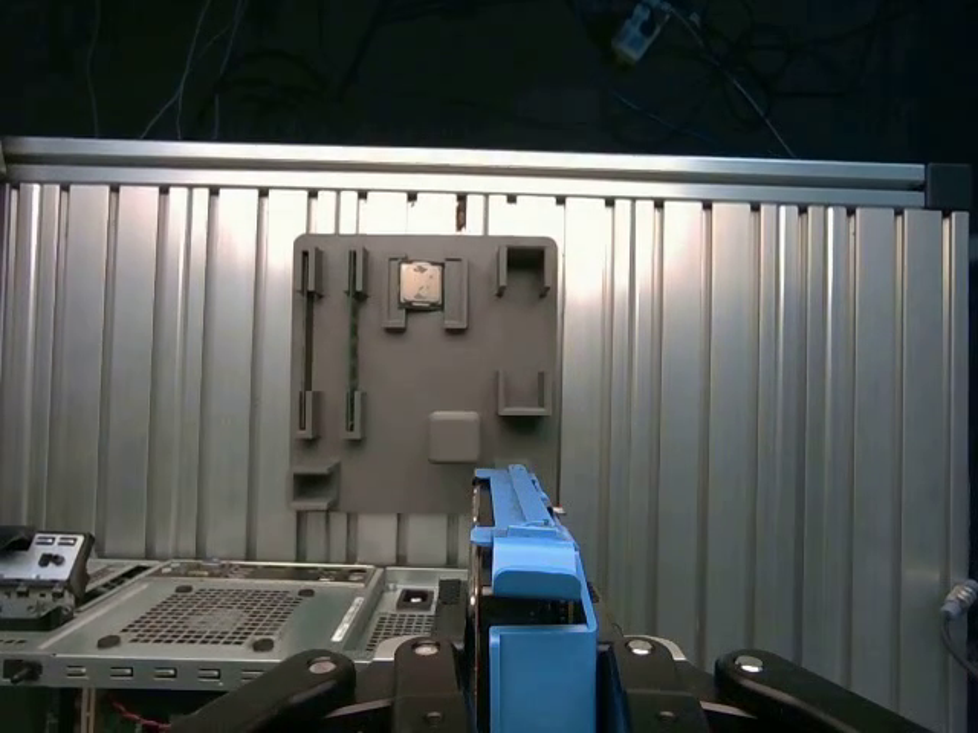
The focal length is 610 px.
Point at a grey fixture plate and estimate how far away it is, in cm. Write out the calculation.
Position in the image: (399, 414)
Edge pixels: (421, 515), (424, 236)
Apparent size = sqrt((424 - 421)^2 + (515 - 236)^2) = 279 px
Real size: about 21.8 cm
Distance from the camera = focal length * real size / apparent size = 610 * 21.8 / 279 = 47.7 cm
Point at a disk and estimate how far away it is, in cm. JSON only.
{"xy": [527, 570], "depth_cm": 11.3}
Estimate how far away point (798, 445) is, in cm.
48.4
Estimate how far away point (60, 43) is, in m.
1.314
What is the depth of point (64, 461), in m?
0.474
